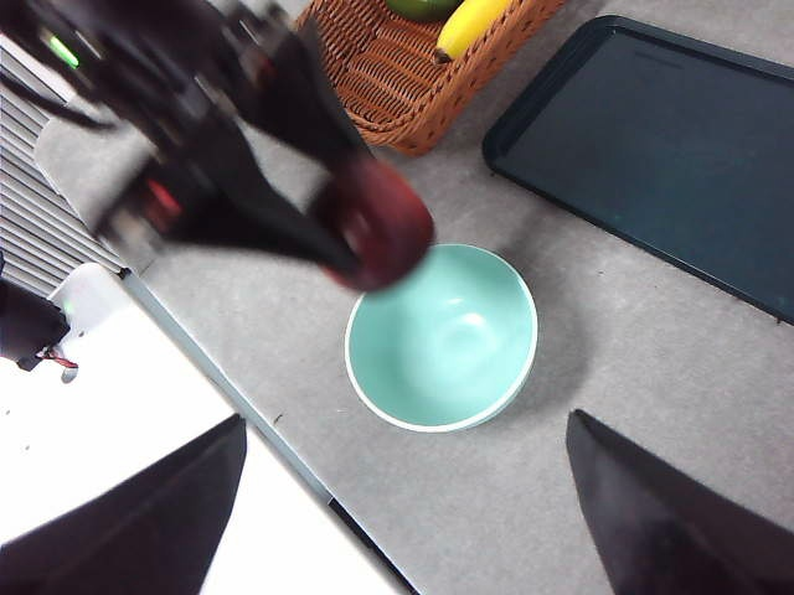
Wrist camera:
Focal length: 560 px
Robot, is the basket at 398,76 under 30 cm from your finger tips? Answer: no
